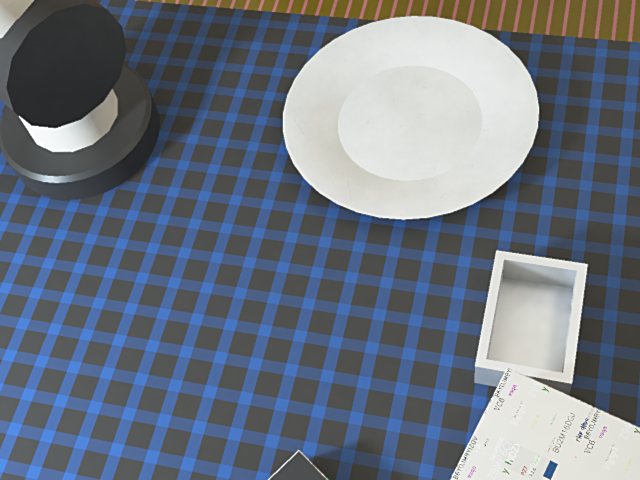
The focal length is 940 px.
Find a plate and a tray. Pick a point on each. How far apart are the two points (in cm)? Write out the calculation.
Plate: pixel (410, 117), depth ≈ 83.1 cm
Tray: pixel (531, 320), depth ≈ 71.9 cm
Gap in the image plane ≈ 18.8 cm
Depth gap = 83.1 - 71.9 = 11.2 cm
Distance = √(gap in the image plane² + depth gap²) = √(18.8² + 11.2²) = 21.9 cm
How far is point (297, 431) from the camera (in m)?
0.70
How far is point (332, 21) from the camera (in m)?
0.91
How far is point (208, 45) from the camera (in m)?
0.91
